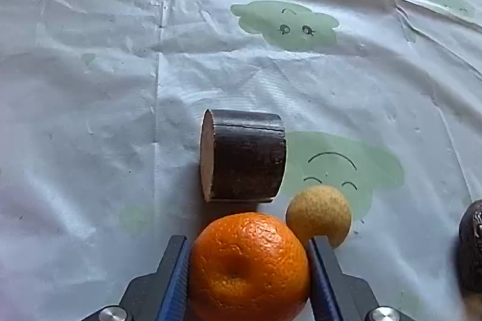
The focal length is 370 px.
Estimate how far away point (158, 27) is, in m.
0.19
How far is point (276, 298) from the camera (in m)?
0.10
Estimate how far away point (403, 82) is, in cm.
21.5
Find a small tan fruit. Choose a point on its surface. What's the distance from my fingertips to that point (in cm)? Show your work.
Where the fingertips would meet: at (246, 243), depth ≈ 13.1 cm
Small tan fruit: at (317, 211), depth ≈ 13.3 cm
Ahead = object depth - fingertip depth = 13.3 - 13.1 = 0.2 cm
Right of the fingertips ≈ 2.6 cm
Down from the fingertips ≈ -1.1 cm
Distance = √(ahead² + right² + down²) = √(0.2² + 2.6² + (-1.1)²) = 2.8 cm
